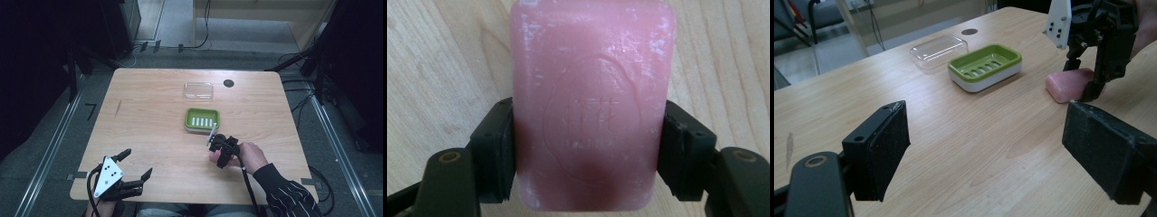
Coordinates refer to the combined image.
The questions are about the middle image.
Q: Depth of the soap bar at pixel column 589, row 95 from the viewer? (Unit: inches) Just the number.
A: 2.6
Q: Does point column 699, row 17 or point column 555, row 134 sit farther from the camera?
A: point column 699, row 17
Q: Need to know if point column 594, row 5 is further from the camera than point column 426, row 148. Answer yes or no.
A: No.
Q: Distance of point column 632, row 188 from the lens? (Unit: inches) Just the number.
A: 2.9
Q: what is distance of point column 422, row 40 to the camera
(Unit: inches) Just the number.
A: 3.6
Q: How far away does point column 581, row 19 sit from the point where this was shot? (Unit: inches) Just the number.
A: 2.4
